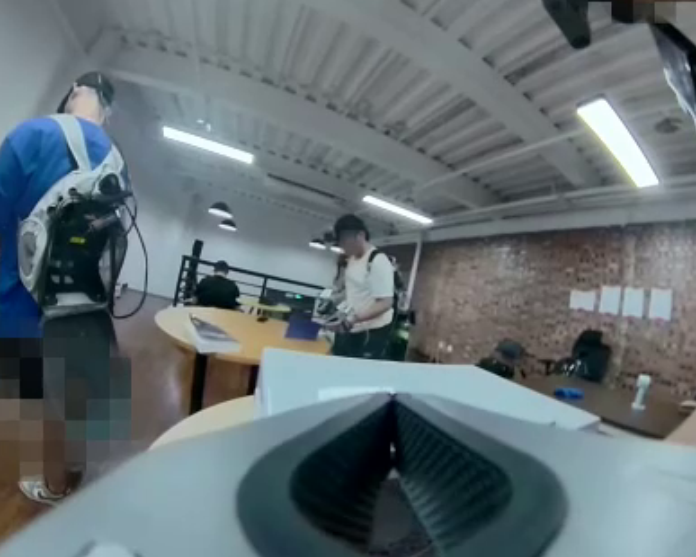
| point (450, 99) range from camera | 6.6 ft. |
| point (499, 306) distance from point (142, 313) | 17.1 ft. |
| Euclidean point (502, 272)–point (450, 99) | 8.0 ft. |
